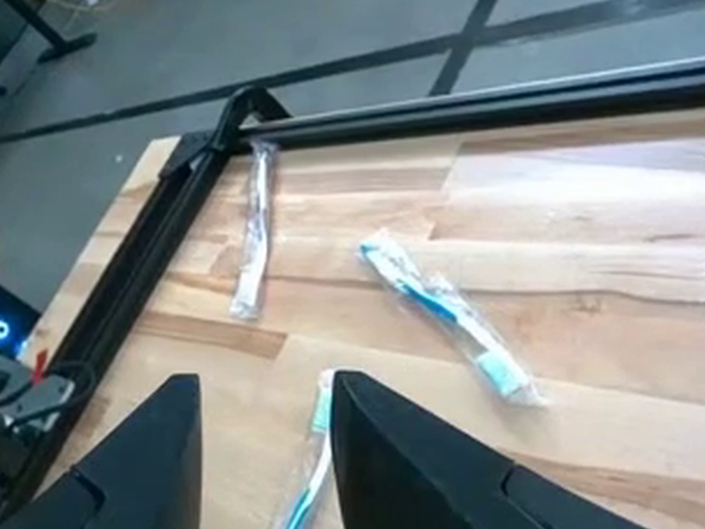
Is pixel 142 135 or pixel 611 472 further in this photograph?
pixel 142 135

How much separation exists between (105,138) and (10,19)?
185.7 cm

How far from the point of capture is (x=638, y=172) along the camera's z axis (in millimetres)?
480

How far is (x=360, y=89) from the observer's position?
2371mm

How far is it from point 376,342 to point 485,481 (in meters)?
0.44

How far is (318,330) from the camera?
550 millimetres

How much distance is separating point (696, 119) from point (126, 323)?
0.48 meters

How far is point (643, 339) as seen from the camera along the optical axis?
1.365 ft

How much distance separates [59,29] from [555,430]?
5.04m

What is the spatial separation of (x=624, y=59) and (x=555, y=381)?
61.29 inches

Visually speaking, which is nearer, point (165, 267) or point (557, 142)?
point (557, 142)

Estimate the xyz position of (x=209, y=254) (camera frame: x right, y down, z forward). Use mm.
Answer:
(-133, -10, 690)

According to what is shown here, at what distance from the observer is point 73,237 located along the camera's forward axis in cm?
298.8

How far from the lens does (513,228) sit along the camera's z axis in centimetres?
50.7

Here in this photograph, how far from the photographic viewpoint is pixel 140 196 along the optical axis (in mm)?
828

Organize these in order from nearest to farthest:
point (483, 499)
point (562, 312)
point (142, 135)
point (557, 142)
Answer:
point (483, 499), point (562, 312), point (557, 142), point (142, 135)

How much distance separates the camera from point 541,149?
0.54 meters

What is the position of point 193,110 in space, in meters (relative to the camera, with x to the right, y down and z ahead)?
(-0.645, -0.622, 2.999)

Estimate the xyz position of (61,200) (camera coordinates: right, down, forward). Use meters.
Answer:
(-1.330, -0.295, 3.292)

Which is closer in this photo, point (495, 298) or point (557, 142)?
point (495, 298)

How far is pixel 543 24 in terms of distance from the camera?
6.736ft

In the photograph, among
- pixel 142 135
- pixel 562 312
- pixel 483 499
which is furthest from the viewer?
pixel 142 135

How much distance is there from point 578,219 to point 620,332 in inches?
3.41
